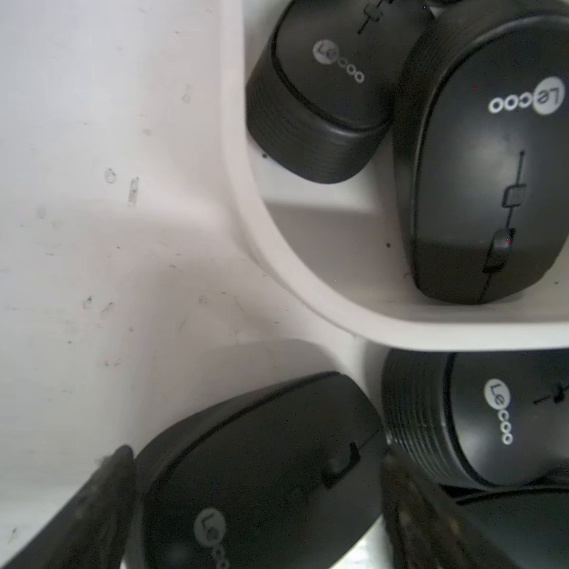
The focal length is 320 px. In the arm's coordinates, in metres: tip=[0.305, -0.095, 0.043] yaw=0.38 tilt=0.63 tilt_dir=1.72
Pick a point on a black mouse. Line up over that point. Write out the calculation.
Black mouse: at (247, 493)
Going straight down, the gripper lands at: (253, 451)
Error right in the image ~ -0.002 m
Error up in the image ~ -0.011 m
Image right, in the arm's axes = (cos(yaw), sin(yaw)) = (cos(0.38), sin(0.38)) = (0.929, 0.371)
Image up, in the arm's axes = (-sin(yaw), cos(yaw)) = (-0.371, 0.929)
Move = error right * image right + error up * image up = -0.002 * (0.929, 0.371) + (-0.011) * (-0.371, 0.929) = (0.002, -0.011) m
Target = tip + move = (0.305, -0.095) + (0.002, -0.011) = (0.307, -0.106) m
Length of the move = sqrt(0.002**2 + (-0.011)**2) = 0.011 m
Already lined up (within 0.02 m)? 0.011 < 0.02, so yes
